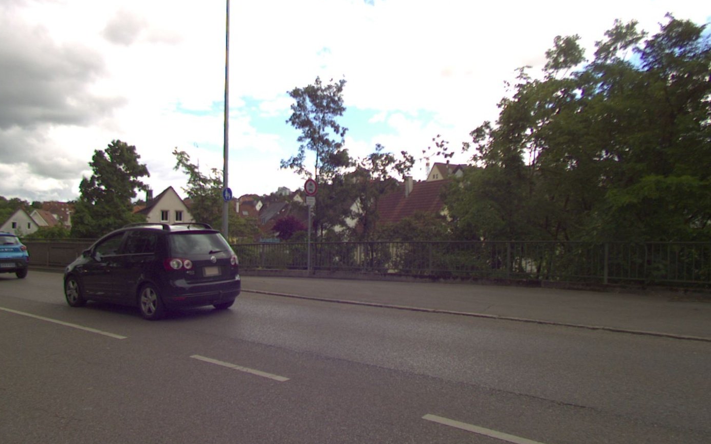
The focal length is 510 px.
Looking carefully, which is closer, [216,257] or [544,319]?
[216,257]

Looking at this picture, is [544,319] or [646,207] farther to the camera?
[646,207]

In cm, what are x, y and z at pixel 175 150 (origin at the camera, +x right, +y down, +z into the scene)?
(-961, -372, 2662)

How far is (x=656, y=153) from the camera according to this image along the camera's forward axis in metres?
13.7

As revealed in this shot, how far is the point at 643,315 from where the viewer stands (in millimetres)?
8943

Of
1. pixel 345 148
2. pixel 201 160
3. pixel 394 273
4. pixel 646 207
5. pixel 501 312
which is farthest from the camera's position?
pixel 201 160

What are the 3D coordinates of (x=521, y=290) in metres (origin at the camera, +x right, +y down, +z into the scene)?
(4.01, 1.63, 12.96)

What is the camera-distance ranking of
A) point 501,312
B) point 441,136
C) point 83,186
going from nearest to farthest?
point 501,312 < point 441,136 < point 83,186

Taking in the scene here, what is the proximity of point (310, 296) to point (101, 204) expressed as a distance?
23590mm

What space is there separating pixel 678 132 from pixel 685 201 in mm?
1834

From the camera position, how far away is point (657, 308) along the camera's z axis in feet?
32.6

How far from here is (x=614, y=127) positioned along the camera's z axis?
14896mm

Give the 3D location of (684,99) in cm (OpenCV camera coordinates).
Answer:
(788, -287, 1323)

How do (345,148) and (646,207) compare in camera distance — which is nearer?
(646,207)

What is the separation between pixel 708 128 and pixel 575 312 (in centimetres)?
604

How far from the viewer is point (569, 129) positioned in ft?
46.8

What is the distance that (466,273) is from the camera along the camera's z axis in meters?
16.1

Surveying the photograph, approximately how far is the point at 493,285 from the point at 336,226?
8.04 meters

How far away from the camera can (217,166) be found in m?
27.3

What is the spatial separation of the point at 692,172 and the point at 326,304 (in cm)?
920

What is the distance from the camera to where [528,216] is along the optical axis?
705 inches

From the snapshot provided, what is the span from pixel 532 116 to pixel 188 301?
13006 millimetres

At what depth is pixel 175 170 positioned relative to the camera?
26.7m
